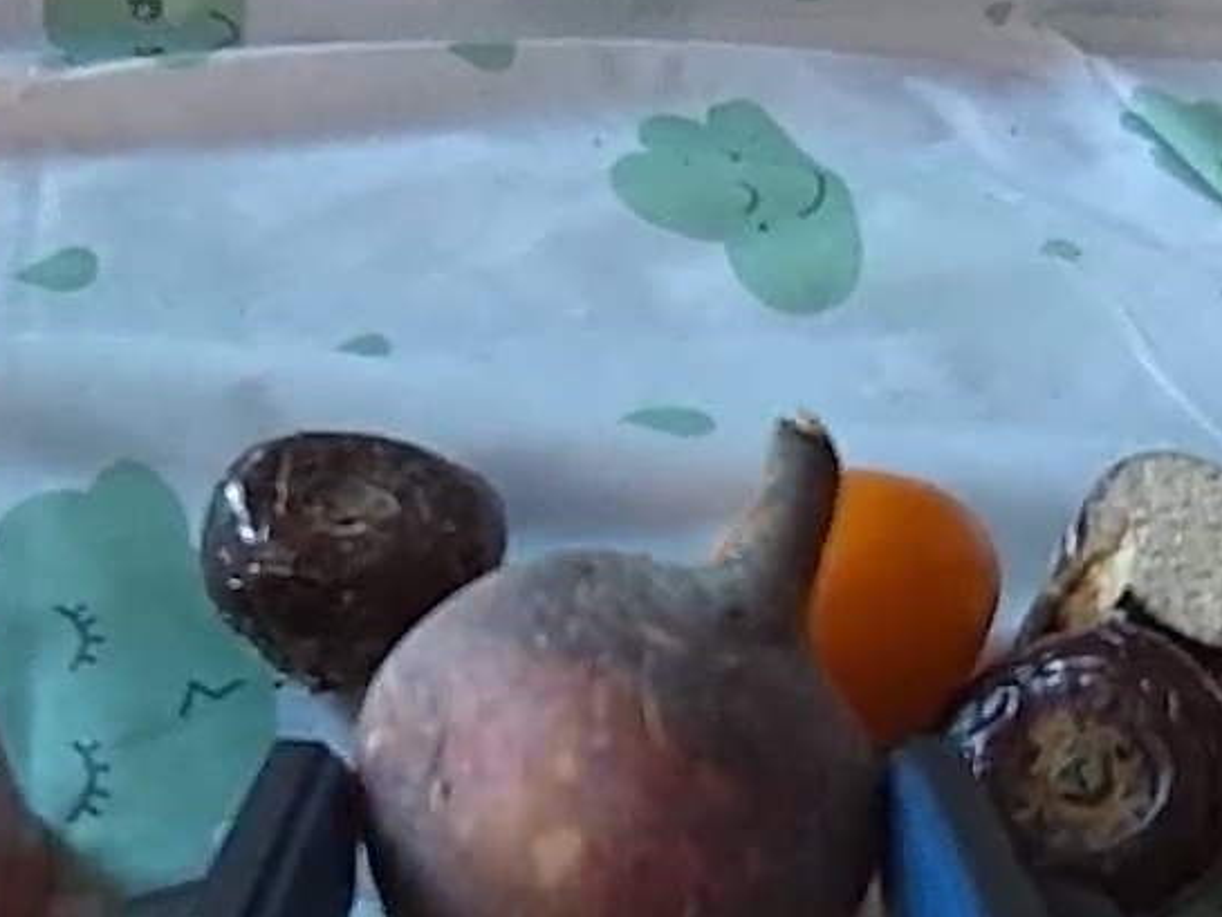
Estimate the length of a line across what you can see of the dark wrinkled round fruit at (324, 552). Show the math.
True span ≈ 3.3 cm
Edge pixels: (241, 635), (430, 449)
Span in pixels = sqrt((430 - 241)^2 + (635 - 449)^2) = 265 px
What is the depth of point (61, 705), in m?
0.155
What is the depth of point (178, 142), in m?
0.244
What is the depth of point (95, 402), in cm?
19.2
